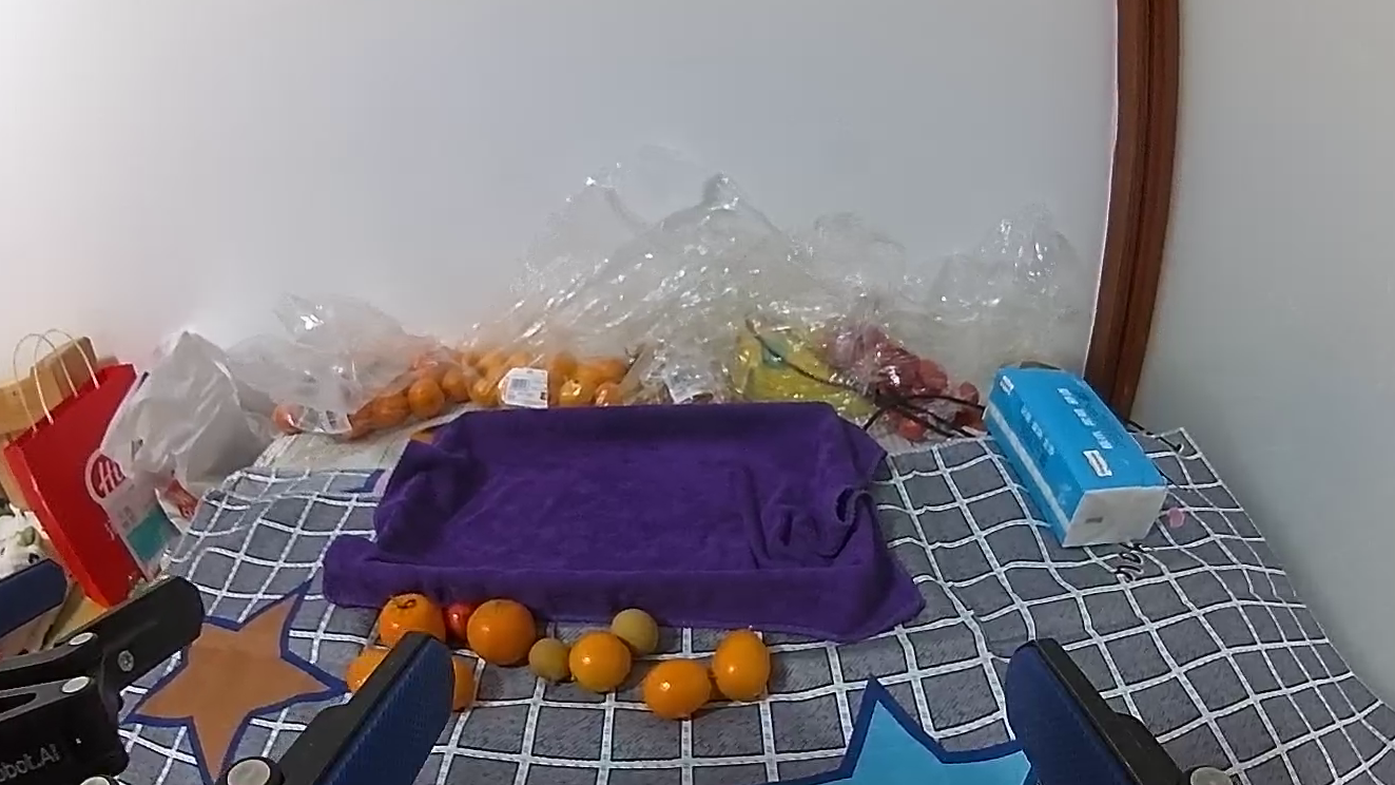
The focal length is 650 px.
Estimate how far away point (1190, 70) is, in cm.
45.3
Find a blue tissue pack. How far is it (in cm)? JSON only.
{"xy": [1078, 461], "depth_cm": 40.6}
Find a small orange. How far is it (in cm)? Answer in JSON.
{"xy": [504, 628], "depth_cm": 35.2}
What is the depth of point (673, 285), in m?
0.60
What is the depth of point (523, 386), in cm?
60.3
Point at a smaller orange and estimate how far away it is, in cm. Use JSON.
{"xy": [674, 690], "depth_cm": 32.0}
